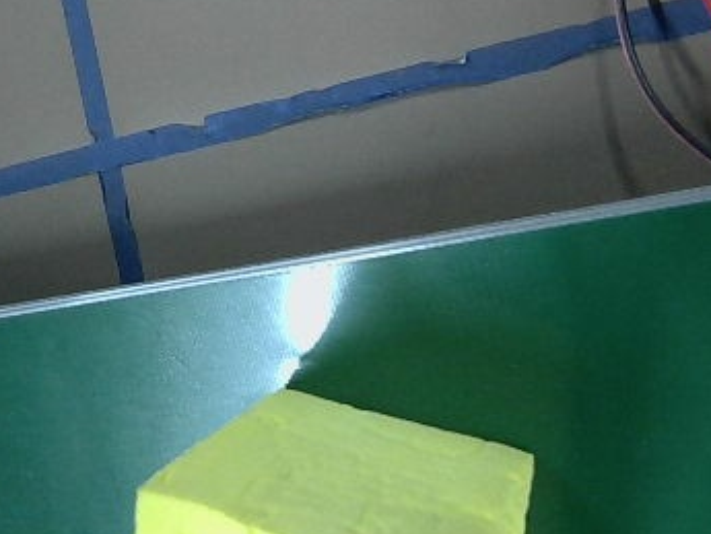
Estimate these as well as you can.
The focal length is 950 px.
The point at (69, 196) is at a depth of 33.4 centimeters.
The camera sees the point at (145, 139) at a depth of 31.7 centimeters.
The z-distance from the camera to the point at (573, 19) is 25.5 centimeters.
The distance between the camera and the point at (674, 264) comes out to 18.8 centimeters.
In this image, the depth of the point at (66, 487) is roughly 26.2 centimeters.
